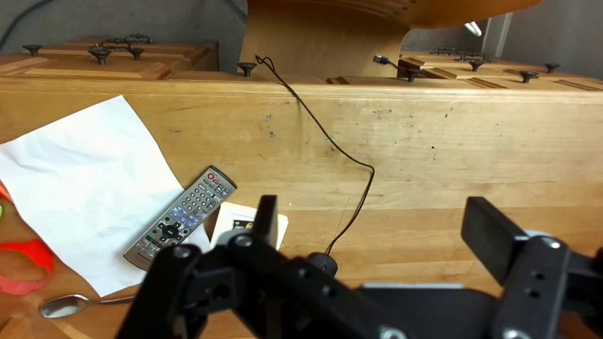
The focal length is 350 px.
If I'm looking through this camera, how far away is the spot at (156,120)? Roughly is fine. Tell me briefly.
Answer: 45 centimeters or so.
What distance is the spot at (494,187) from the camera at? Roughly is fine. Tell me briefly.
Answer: Looks like 56 centimeters.
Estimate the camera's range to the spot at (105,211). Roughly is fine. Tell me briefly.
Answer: 49 centimeters.
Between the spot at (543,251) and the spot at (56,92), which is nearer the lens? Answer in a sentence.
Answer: That would be the spot at (543,251).
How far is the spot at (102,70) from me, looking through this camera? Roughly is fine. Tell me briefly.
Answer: Close to 45 centimeters.
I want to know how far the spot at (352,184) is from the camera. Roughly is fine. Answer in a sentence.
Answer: That's 53 centimeters.
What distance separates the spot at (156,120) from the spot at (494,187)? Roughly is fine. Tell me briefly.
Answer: Around 52 centimeters, point to point.
